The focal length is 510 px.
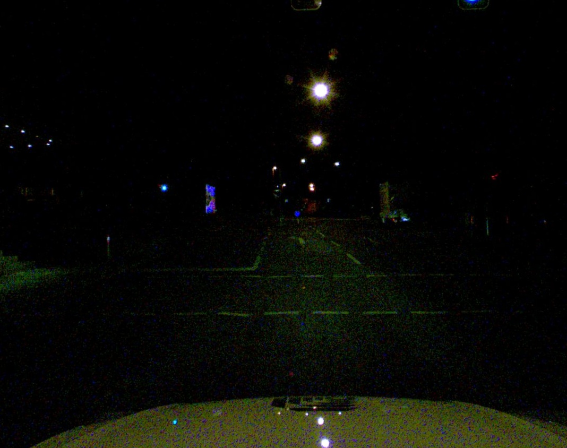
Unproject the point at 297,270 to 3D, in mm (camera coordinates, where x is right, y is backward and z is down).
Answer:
(354, -12143, 1089)

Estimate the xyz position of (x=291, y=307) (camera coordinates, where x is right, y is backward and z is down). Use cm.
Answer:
(15, -781, 124)

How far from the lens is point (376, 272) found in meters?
11.7

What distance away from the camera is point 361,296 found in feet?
28.7

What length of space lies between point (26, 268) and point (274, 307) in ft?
23.8

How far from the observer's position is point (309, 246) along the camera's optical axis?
767 inches

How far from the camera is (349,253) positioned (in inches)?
642

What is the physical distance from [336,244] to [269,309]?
12635 millimetres

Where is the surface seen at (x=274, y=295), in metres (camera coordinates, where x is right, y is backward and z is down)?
(-0.13, -8.90, 1.20)

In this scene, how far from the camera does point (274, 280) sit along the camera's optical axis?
427 inches

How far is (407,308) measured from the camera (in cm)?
758

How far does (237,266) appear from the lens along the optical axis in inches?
530

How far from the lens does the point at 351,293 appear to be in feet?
29.3

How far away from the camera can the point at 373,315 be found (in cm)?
726
